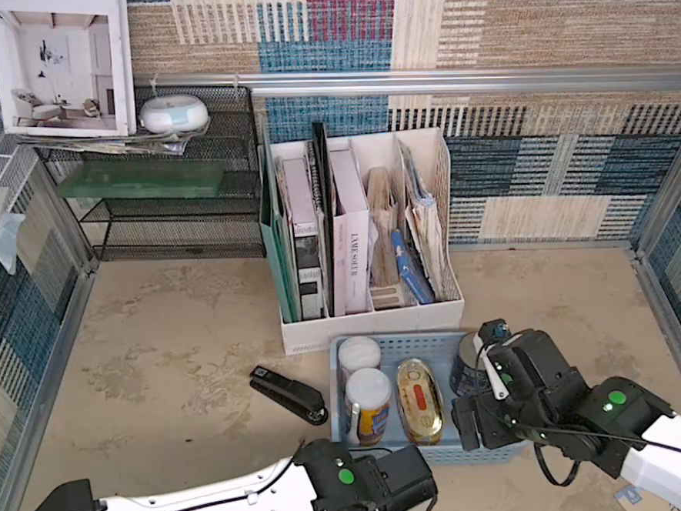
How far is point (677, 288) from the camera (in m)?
1.17
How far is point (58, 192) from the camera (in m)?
0.94
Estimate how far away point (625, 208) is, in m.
1.21
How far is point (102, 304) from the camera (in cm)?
115.3
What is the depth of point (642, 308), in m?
1.14
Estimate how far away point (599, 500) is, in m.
0.89
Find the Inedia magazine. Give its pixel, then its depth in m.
(62, 14), 0.783 m
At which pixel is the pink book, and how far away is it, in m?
(349, 192), 0.964 m
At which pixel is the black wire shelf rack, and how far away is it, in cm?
(208, 196), 96.2 cm
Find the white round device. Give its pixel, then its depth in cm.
(161, 113), 89.7 cm
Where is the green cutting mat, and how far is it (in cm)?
(94, 179), 99.4 cm
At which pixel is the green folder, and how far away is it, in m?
(279, 240), 0.867 m
